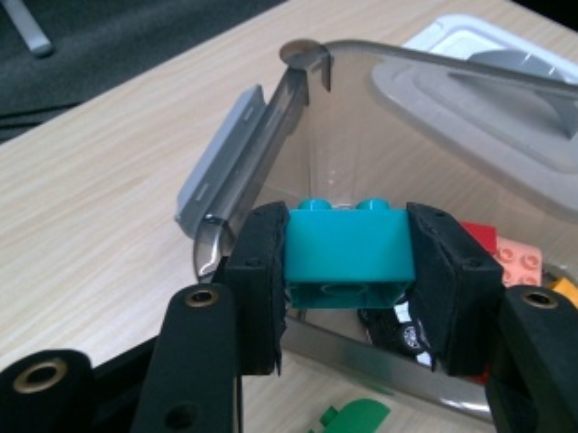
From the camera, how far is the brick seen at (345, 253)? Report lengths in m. 0.101 metres
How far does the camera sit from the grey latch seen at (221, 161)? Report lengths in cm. 17.8 centimetres
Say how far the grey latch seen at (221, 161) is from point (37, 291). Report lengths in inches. 7.6 inches
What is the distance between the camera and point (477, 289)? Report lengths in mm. 72 millimetres
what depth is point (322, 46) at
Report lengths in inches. 8.1 inches
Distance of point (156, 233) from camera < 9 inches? No
